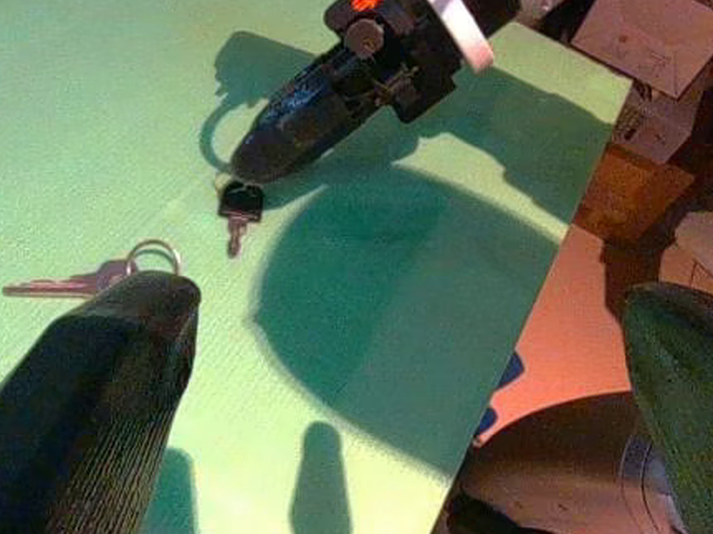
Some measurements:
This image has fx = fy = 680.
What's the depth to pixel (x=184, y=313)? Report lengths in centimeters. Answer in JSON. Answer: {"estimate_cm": 9.0}
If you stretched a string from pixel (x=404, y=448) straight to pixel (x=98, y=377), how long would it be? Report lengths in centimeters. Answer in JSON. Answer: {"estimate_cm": 20.8}
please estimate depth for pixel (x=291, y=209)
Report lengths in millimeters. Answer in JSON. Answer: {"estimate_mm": 312}
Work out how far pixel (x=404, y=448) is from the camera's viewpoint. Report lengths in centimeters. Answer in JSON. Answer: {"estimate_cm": 26.3}
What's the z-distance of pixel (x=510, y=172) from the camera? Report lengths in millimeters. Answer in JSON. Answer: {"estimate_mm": 360}
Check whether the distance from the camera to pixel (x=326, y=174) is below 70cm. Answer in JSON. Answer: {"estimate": true}
